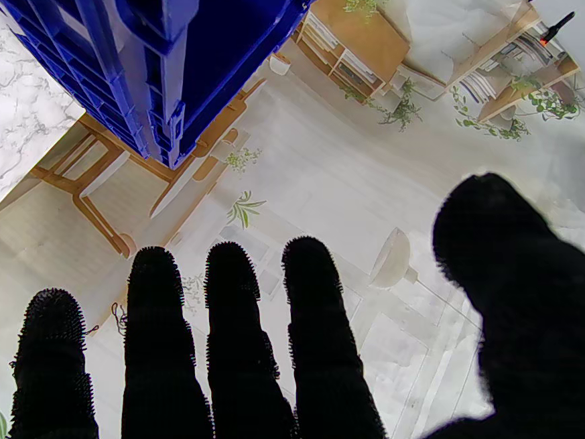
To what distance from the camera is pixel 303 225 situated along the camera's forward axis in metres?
0.73

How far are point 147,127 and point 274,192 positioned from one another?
534 mm

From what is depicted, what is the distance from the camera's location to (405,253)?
30.78 inches

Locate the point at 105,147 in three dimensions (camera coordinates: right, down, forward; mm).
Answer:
(-361, -140, 673)

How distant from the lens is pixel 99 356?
55.7 cm

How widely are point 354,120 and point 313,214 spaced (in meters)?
0.30

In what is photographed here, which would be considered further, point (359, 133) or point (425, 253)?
point (359, 133)

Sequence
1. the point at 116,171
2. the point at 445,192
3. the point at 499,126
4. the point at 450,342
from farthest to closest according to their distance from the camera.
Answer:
the point at 499,126
the point at 445,192
the point at 450,342
the point at 116,171

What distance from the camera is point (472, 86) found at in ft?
3.55

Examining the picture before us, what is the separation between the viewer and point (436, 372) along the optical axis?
72.0cm

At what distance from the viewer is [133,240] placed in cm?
64.3

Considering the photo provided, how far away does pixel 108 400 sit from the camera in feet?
1.77

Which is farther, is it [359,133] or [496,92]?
[496,92]

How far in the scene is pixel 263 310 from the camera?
0.66 m

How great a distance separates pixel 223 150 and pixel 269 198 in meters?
0.14

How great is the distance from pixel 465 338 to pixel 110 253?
0.71m

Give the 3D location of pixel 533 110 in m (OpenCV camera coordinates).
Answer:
(0.680, -0.310, 1.131)

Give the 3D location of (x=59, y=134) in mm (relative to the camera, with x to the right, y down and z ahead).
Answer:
(-286, -105, 422)

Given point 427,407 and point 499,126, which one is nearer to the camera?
point 427,407

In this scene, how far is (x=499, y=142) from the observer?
1.03 m

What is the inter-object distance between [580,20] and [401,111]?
90.4cm

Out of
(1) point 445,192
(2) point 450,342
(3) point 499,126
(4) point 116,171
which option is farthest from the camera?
(3) point 499,126

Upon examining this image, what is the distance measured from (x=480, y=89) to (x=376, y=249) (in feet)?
2.10
